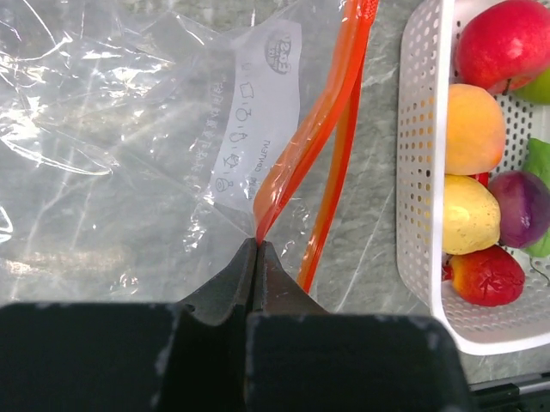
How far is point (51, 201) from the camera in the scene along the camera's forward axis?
0.865ft

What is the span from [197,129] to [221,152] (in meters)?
0.028

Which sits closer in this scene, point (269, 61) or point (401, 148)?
point (269, 61)

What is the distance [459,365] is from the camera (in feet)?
0.100

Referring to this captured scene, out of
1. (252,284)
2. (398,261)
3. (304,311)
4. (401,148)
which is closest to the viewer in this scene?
(304,311)

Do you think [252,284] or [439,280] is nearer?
[252,284]

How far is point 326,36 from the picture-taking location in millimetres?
304

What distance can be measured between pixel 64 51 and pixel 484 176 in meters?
0.387

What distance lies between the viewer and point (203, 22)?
0.274m

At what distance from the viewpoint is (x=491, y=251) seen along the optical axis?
32.9cm

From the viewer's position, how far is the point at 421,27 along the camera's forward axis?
277 millimetres

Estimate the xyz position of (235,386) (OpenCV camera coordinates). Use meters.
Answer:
(-0.007, 0.034, 0.064)

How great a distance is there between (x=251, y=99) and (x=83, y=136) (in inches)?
5.49

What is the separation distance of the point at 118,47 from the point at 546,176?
42.7cm

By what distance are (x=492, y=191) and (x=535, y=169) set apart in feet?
0.226

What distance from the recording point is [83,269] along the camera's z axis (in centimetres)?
27.8

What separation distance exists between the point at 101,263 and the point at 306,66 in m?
0.248

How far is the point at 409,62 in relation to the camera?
0.298 m

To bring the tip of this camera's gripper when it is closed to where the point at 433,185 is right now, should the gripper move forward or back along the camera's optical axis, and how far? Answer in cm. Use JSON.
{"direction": "forward", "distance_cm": 10.8}

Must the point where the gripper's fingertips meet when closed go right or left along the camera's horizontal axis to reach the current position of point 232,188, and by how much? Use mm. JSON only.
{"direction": "left", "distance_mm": 31}

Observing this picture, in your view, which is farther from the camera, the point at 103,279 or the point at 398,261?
the point at 398,261

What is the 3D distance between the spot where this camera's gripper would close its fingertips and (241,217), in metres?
0.161

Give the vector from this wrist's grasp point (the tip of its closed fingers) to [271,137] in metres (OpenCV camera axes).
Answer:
(0.004, -0.081, 0.155)

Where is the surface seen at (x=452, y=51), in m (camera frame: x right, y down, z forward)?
(0.181, -0.159, 0.337)

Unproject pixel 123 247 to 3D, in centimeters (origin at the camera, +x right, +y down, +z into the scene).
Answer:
(-12.7, 3.3, 28.4)

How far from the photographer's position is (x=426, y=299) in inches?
11.88

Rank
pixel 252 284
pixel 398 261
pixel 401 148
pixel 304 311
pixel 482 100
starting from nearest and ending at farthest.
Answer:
pixel 304 311 → pixel 252 284 → pixel 482 100 → pixel 401 148 → pixel 398 261
